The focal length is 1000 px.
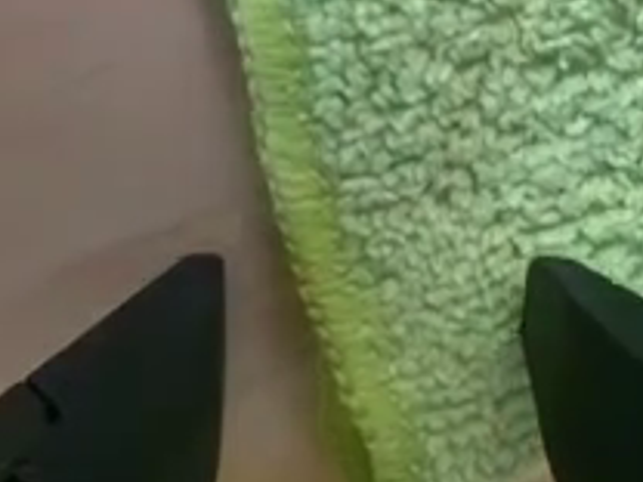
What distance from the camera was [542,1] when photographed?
10.3 centimetres

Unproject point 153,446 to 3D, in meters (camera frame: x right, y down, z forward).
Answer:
(-0.012, 0.014, 0.073)

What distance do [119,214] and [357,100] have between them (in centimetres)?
2.6

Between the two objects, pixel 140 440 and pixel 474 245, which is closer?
pixel 140 440

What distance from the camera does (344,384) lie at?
0.351ft

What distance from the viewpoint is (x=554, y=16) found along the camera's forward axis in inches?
4.08

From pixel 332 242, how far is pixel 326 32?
21 mm

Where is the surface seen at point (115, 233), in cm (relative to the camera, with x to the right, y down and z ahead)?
(-1.9, -0.1, 9.4)

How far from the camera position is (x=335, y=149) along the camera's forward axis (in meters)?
0.099

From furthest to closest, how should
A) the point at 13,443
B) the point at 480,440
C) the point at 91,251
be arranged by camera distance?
the point at 480,440
the point at 91,251
the point at 13,443

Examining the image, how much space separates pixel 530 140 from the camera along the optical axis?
0.107 metres

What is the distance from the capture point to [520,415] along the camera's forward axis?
11.7 cm

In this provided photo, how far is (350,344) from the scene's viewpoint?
106mm

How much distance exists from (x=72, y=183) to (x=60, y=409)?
2.7 centimetres

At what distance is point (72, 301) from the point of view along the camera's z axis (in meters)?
0.095

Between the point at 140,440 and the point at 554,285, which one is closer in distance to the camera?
the point at 140,440

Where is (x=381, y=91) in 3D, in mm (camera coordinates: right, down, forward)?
(6, -15, 99)

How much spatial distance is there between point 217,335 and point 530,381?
1.53 inches

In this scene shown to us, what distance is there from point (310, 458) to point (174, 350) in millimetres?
33

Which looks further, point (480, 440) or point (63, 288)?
point (480, 440)

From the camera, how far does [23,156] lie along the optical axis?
3.47 inches

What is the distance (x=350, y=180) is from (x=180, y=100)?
0.064 feet

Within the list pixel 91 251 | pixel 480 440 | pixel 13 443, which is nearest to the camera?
pixel 13 443
